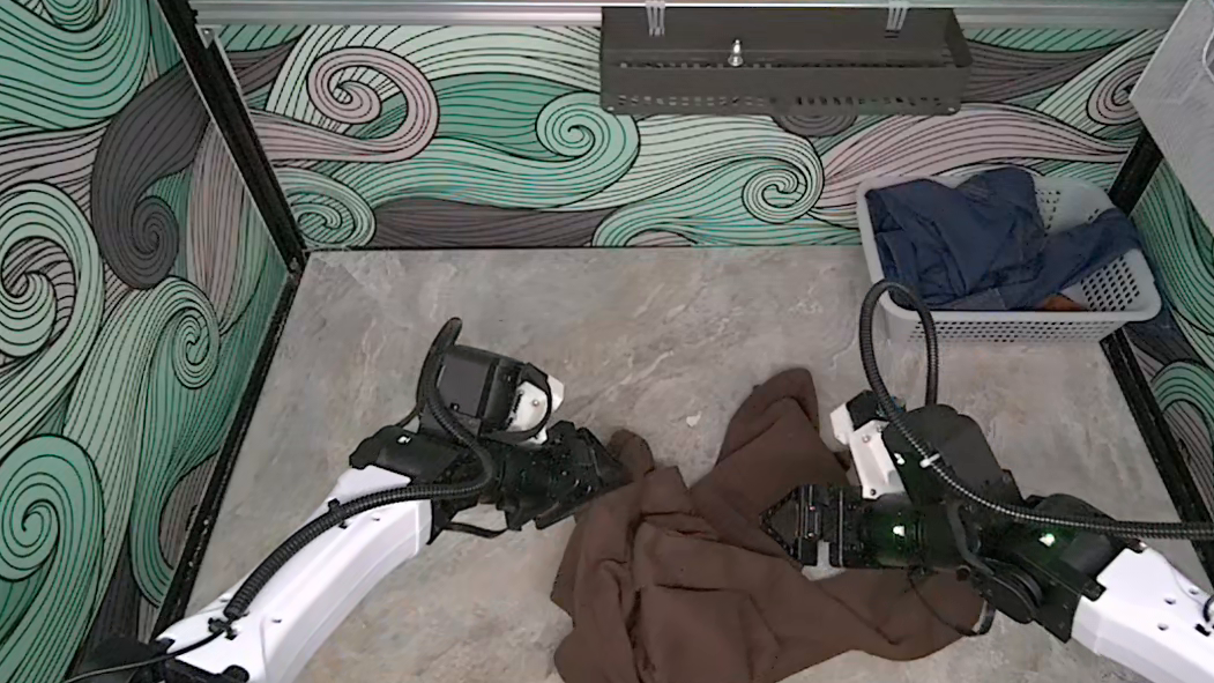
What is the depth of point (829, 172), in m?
1.201
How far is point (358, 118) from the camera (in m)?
1.122
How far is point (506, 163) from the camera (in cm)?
119.2
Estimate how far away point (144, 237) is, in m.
0.929
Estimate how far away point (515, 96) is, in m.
1.103
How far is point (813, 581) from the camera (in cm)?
89.1
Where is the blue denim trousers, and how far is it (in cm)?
(982, 240), 114.9 cm
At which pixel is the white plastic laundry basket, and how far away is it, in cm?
(965, 255), 113.8 cm
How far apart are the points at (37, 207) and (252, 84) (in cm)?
36.9
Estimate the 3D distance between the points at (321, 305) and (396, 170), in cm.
21.9
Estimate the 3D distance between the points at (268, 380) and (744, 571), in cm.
66.8
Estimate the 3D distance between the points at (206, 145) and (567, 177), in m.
0.462
